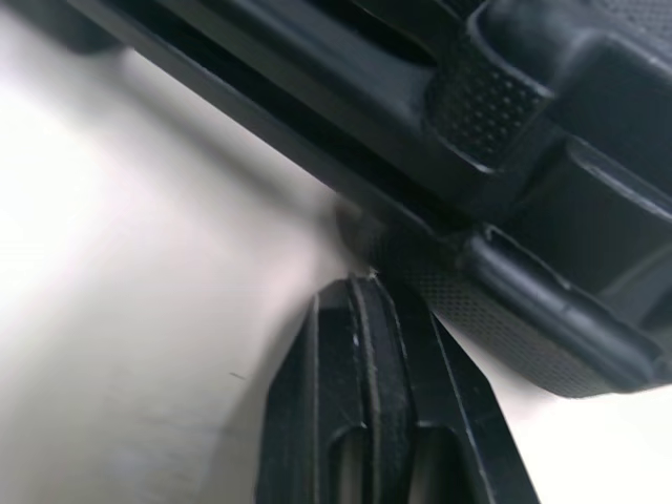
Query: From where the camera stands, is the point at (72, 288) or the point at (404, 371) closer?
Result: the point at (404, 371)
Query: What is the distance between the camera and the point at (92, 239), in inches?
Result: 3.5 in
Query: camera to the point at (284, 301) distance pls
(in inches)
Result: 3.6 in
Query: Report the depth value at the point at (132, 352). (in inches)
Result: 3.3 in
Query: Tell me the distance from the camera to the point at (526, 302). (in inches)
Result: 2.4 in
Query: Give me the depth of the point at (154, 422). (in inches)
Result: 3.1 in
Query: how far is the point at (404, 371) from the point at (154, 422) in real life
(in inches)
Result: 2.0 in
